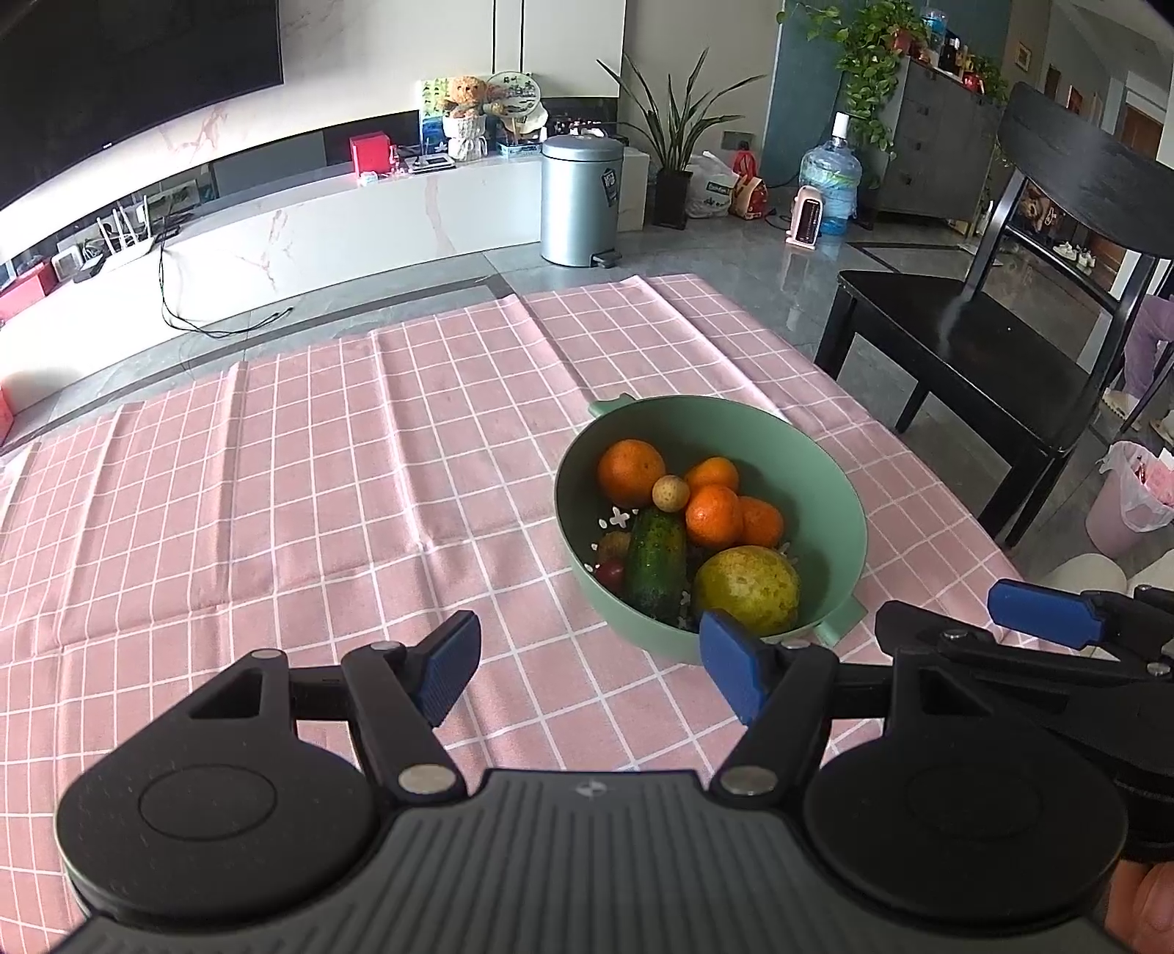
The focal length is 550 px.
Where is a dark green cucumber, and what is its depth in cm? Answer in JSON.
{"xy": [656, 562], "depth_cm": 30.4}
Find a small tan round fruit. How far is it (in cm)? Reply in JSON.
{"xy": [670, 492], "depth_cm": 34.7}
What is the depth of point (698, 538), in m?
0.350
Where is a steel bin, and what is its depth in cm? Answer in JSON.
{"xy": [580, 198], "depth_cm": 147.8}
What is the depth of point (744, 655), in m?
0.102
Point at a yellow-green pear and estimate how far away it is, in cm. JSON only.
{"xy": [745, 589], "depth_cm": 30.9}
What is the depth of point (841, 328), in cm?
75.5
